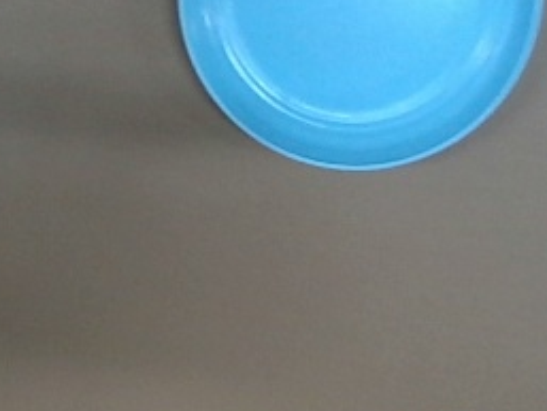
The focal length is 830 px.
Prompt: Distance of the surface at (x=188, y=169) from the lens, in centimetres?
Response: Approximately 51.4 cm.

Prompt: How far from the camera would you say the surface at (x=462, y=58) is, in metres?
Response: Approximately 0.469 m.

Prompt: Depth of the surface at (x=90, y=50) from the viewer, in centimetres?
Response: Approximately 49.0 cm.

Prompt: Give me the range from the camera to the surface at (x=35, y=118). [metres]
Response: Approximately 0.509 m.

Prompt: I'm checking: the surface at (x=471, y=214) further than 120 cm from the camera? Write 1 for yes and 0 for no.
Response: 0

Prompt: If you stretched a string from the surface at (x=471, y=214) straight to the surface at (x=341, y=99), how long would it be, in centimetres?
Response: Approximately 10.9 cm.

